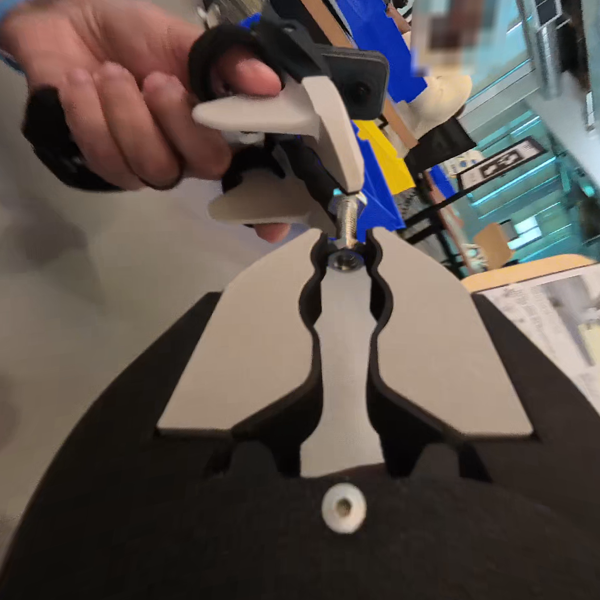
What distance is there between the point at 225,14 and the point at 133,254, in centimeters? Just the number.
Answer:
312.8
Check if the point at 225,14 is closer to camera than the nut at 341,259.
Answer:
no
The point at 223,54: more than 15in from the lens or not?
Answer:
no
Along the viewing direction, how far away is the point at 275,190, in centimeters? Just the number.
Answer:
17.9
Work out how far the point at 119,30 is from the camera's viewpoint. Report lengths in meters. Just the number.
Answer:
0.174
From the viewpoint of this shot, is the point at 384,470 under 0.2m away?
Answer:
no
